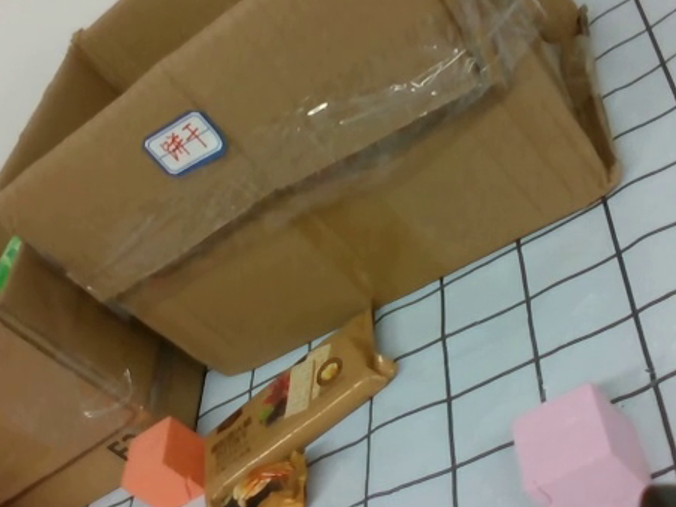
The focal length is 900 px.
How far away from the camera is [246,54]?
39.6cm

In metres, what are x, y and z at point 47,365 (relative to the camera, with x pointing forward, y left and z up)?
(0.507, 0.163, -0.063)

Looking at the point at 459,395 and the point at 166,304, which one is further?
the point at 166,304

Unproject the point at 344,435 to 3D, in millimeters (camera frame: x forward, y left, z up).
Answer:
(470, -4, -96)

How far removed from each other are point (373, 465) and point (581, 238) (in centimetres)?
15.2

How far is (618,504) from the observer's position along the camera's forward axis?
338mm

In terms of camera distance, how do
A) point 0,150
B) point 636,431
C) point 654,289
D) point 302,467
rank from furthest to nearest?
point 0,150 > point 302,467 > point 654,289 > point 636,431

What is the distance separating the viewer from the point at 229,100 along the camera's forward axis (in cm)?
41.3

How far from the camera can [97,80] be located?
60.5cm

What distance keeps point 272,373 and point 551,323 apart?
193 millimetres

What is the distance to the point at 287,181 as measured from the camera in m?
0.440

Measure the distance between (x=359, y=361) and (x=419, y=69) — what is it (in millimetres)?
161

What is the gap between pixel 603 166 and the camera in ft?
1.463

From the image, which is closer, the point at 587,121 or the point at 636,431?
the point at 636,431

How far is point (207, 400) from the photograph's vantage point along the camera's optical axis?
1.907 feet

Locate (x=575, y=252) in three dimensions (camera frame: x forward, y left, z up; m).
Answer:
(0.447, -0.116, 0.001)

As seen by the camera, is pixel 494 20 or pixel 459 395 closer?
pixel 494 20

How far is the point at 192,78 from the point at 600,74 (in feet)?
0.802

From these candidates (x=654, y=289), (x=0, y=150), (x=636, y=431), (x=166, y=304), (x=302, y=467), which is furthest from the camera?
(x=0, y=150)

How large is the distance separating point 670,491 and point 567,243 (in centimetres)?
35.5

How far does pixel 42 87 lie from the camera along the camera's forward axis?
65.6 centimetres

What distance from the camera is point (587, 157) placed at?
43.9 centimetres

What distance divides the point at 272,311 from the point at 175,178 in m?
0.113
